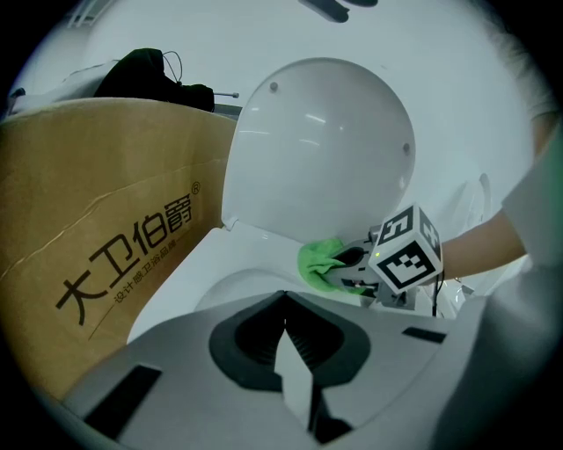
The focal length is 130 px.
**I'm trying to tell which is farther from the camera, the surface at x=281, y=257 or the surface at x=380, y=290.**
the surface at x=281, y=257

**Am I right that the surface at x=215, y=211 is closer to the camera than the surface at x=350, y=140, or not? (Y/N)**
N

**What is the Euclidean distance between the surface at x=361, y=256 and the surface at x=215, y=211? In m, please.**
approx. 0.451 m

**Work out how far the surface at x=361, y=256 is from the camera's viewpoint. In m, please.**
approx. 0.194 m

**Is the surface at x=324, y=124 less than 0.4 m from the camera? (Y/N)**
Y

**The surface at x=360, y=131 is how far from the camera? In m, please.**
approx. 0.186 m

